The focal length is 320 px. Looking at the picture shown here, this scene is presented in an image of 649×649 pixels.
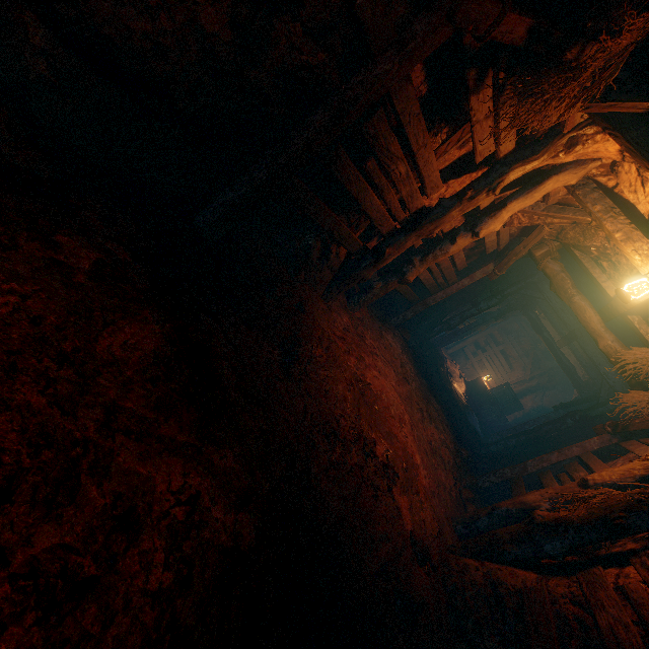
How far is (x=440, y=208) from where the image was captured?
467 centimetres

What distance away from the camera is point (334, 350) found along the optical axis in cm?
426

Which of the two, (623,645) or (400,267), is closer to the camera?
(623,645)

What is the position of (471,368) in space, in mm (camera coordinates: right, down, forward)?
(8594, 2587, 19031)

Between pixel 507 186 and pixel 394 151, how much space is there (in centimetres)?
314

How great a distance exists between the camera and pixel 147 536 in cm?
138

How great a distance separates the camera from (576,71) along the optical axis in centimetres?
298

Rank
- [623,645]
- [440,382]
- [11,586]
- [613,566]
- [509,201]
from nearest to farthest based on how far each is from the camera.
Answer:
[11,586]
[623,645]
[613,566]
[509,201]
[440,382]

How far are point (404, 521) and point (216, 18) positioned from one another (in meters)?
4.88

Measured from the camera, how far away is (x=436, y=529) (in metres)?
4.18

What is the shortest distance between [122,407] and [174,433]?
0.29 meters

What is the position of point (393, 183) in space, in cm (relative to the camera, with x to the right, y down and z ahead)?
(86, -175, 402)

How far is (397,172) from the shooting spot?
387cm

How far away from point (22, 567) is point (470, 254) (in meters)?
9.01

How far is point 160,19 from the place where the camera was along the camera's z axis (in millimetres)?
2254

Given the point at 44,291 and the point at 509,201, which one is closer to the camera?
the point at 44,291

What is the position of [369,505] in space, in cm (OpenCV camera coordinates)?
(46, 186, 333)

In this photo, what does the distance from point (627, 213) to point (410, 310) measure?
4.49m

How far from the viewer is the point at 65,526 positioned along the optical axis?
1194 millimetres

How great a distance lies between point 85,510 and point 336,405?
2.70 metres

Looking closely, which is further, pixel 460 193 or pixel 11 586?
pixel 460 193

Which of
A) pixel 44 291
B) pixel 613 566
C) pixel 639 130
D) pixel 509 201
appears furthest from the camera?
pixel 509 201

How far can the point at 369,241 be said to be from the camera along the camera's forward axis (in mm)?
5754
